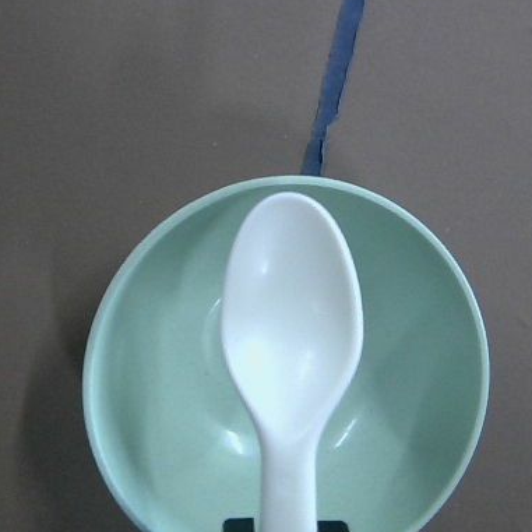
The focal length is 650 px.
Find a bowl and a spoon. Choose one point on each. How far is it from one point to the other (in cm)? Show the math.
Bowl: at (143, 433), depth ≈ 23.3 cm
Spoon: at (292, 306), depth ≈ 18.1 cm
Difference in the image plane ≈ 7.2 cm
Depth difference = 23.3 - 18.1 = 5.2 cm
Total distance = √(difference in the image plane² + depth difference²) = √(7.2² + 5.2²) = 8.9 cm
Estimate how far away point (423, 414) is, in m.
0.24
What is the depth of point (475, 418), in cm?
22.2
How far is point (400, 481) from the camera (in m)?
0.23
